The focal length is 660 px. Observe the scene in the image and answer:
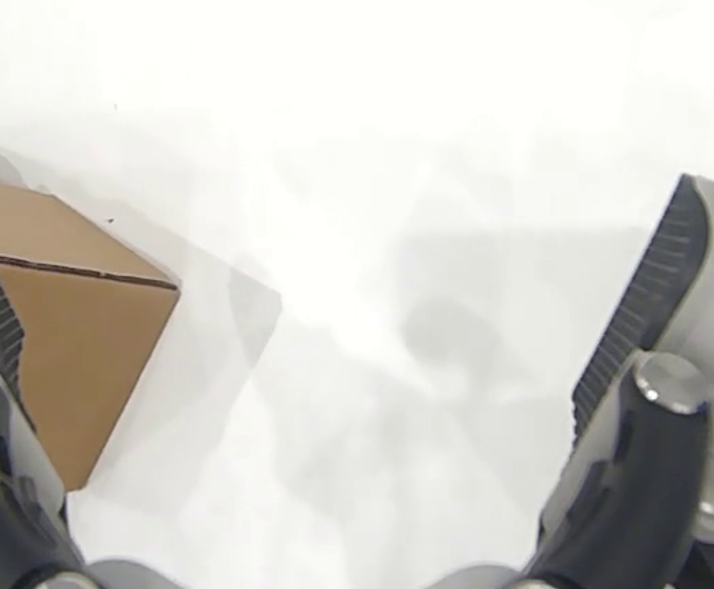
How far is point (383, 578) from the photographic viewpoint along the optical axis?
199mm

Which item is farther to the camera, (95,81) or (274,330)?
(95,81)

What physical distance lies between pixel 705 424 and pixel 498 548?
122mm

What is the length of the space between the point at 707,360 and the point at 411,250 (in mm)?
124

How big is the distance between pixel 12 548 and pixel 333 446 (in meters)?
0.144

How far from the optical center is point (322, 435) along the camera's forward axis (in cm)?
20.8

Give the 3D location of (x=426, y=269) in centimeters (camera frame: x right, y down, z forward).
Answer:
(2.2, -0.7, 20.3)

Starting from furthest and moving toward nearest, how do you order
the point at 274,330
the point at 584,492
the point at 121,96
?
the point at 121,96 → the point at 274,330 → the point at 584,492

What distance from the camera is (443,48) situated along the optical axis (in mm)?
209

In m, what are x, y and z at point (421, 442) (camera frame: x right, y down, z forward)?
(0.019, 0.042, 0.199)

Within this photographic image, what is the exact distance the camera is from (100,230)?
9.40 inches

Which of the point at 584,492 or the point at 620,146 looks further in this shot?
the point at 620,146

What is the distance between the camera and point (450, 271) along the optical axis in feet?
0.658

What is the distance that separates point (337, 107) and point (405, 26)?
3.5 centimetres

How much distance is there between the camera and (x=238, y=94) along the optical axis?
233 mm

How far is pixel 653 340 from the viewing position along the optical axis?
0.088 metres

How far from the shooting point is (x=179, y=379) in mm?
227

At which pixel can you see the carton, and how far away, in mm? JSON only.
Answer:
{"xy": [95, 343], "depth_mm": 207}
